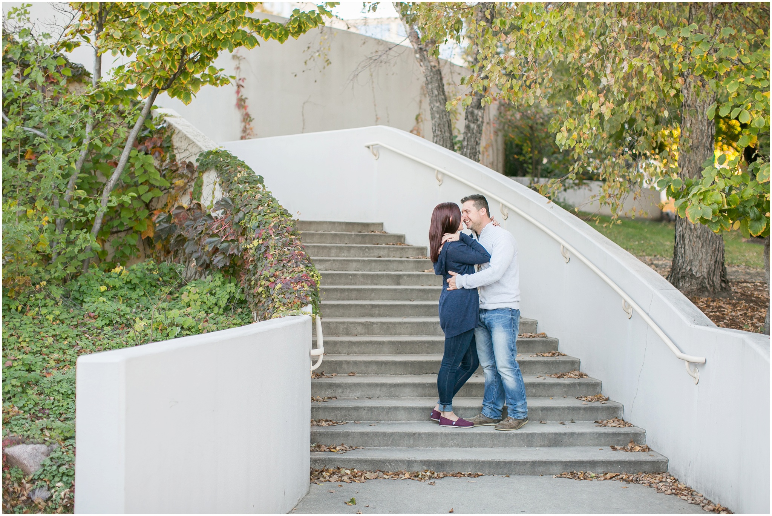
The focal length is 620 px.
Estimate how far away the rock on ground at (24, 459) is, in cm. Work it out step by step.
Endpoints: (3, 451), (51, 451)
True span ≈ 25.2 cm
Span in pixels = 51 - 3 = 48 px
Distance from the camera = focal length × true span / span in pixels = 620 × 25.2 / 48 = 325.5 cm
